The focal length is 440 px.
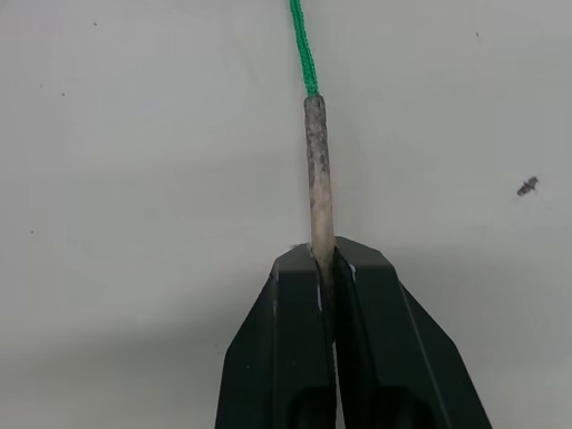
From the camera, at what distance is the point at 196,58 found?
0.395ft

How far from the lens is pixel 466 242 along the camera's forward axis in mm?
110

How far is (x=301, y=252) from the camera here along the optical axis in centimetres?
9.4

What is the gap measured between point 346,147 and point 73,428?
0.092m

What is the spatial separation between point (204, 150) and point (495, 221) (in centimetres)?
7.7

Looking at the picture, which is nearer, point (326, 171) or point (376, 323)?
point (376, 323)

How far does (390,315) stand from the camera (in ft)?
0.221

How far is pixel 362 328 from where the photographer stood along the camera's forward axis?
0.216 ft

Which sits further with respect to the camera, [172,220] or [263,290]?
[172,220]

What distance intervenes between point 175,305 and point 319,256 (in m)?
0.036

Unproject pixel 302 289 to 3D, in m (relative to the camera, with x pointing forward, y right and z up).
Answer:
(0.073, 0.003, -0.012)

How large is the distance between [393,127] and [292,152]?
28 millimetres

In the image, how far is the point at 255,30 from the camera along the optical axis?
12.3 centimetres

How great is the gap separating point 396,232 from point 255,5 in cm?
7.5

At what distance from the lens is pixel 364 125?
11.5 centimetres

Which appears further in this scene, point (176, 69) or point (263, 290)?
point (176, 69)

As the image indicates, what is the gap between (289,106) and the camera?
116 millimetres

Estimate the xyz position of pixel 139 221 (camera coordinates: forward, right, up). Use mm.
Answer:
(108, -36, -2)

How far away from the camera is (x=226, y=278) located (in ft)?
0.342

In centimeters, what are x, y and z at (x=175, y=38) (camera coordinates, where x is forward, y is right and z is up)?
(12.2, -3.1, 4.9)

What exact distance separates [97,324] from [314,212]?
2.25 inches
